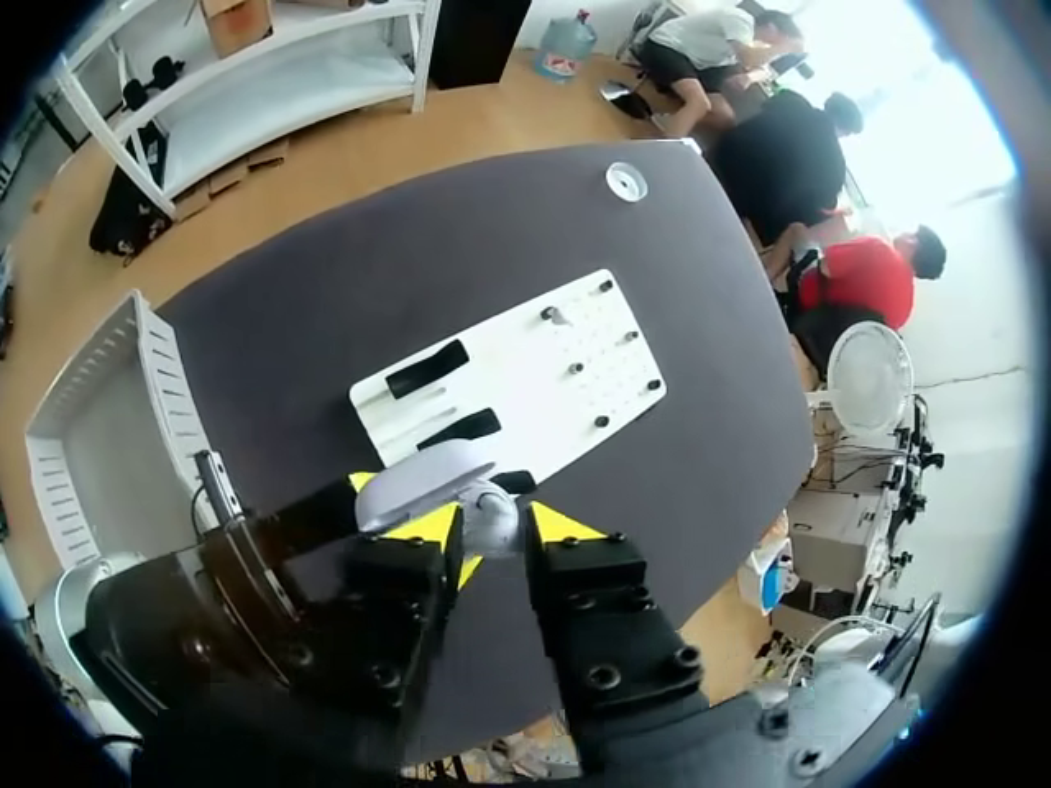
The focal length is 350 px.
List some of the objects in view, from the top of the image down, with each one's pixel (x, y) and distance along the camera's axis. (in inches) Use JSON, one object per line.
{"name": "cardboard box", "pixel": [275, 153], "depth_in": 35.9}
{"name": "white board", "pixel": [562, 371], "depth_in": 13.2}

